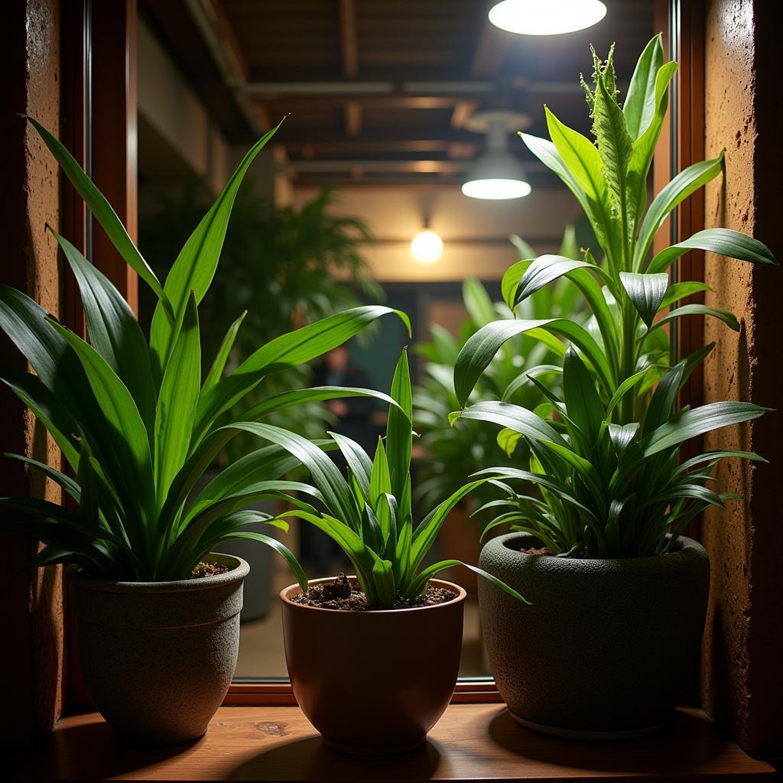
Comparing how far the blurred background plant at pixel x=266, y=279 and the plant pot saucer at pixel x=586, y=734 are from the camera, the nearer is the plant pot saucer.
A string stretched from the blurred background plant at pixel x=266, y=279 to the dark green textured pot at pixel x=592, y=637 would measure 72 inches.
Looking through the camera, the point at x=746, y=23 is about 47 inches away.
The beige speckled pot at pixel x=159, y=649 and the plant pot saucer at pixel x=586, y=734 are 16 inches apart.
Measured in 3D, the distance from the point at x=157, y=651 to the potted plant at pixel x=608, y=445 is 18 inches.
The point at x=326, y=470 is at a depth of 46 inches.
